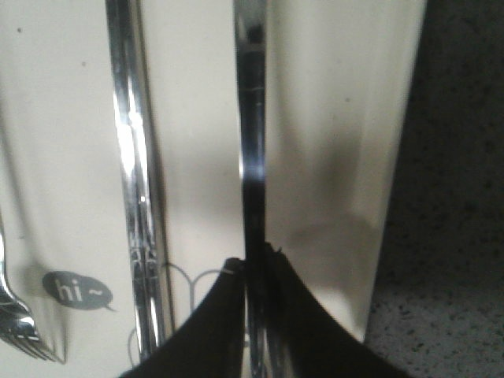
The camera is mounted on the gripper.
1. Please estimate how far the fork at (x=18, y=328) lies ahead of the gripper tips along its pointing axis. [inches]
The fork at (x=18, y=328) is 1.1 inches ahead.
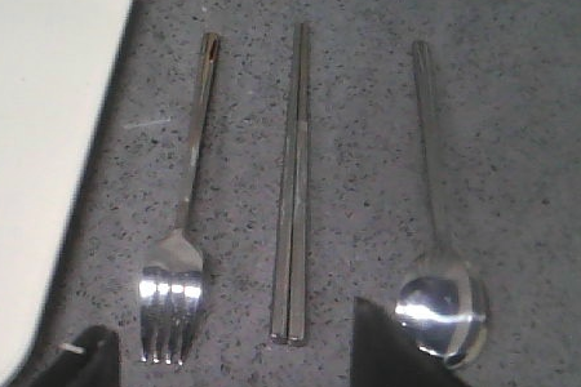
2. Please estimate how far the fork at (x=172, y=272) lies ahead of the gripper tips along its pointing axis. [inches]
The fork at (x=172, y=272) is 5.5 inches ahead.
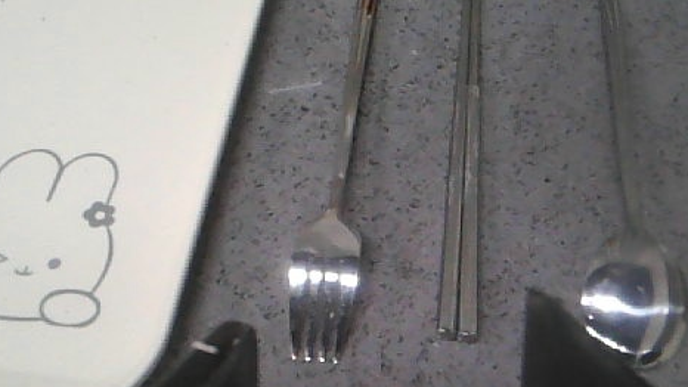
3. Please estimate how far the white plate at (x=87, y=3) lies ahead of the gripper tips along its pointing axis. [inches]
The white plate at (x=87, y=3) is 9.6 inches ahead.
